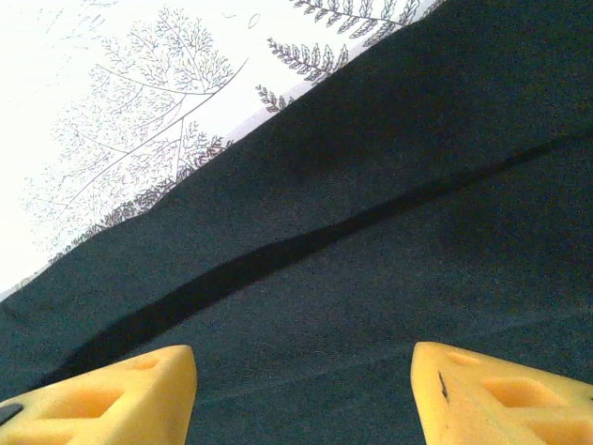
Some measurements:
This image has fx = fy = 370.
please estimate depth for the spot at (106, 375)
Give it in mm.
The spot at (106, 375) lies at roughly 74 millimetres from the camera.
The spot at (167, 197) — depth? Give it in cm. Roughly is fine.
The spot at (167, 197) appears at a camera distance of 16 centimetres.
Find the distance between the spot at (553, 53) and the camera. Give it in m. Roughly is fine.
The camera is separated from the spot at (553, 53) by 0.11 metres.
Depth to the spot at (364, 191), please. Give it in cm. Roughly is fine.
From the lens, the spot at (364, 191) is about 13 centimetres away.
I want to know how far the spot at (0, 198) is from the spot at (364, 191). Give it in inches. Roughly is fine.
The distance separating the spot at (0, 198) and the spot at (364, 191) is roughly 8 inches.
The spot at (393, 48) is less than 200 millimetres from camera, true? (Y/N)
Y
